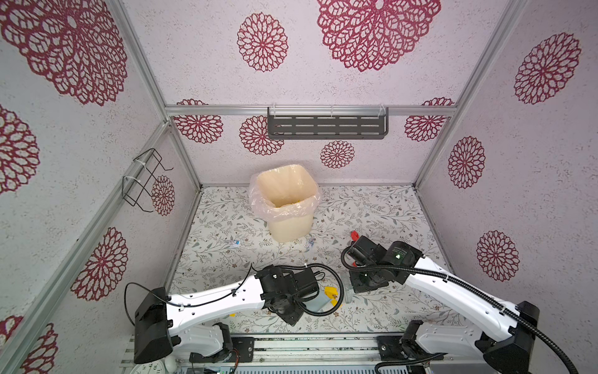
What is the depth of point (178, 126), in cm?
100.8
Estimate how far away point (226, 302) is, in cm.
45.5
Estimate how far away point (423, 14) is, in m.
0.723
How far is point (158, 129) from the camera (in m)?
0.919
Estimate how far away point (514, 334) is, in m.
0.389
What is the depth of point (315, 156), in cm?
115.2
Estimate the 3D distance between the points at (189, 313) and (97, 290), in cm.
43.2
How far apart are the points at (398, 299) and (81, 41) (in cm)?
123.8
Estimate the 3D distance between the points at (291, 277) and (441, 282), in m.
0.323
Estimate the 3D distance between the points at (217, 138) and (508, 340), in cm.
111.9
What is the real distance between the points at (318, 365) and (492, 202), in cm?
81.8
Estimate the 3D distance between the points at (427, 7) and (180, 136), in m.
1.022
